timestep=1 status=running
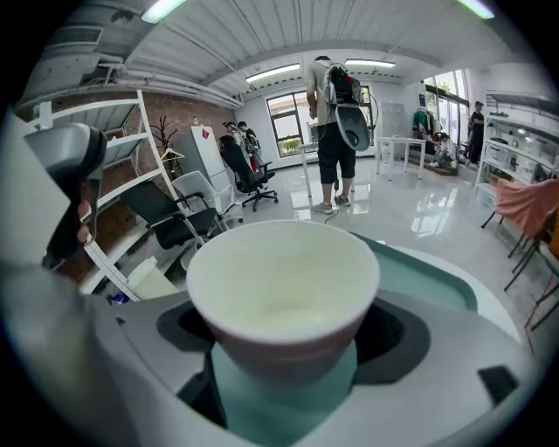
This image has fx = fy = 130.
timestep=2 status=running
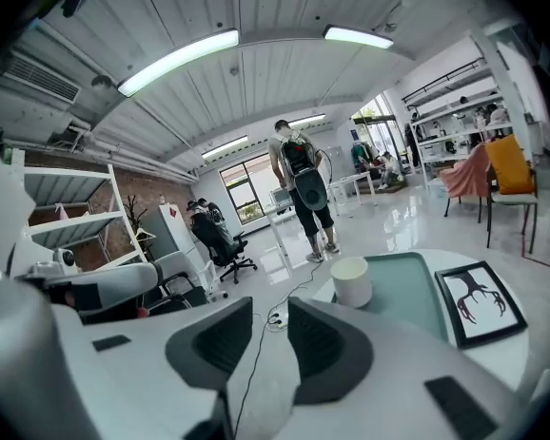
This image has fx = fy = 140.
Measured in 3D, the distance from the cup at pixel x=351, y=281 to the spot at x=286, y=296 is 125cm.
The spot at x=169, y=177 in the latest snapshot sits 322cm from the camera.
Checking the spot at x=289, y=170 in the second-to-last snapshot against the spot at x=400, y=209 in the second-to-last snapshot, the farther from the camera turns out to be the spot at x=289, y=170 in the second-to-last snapshot.
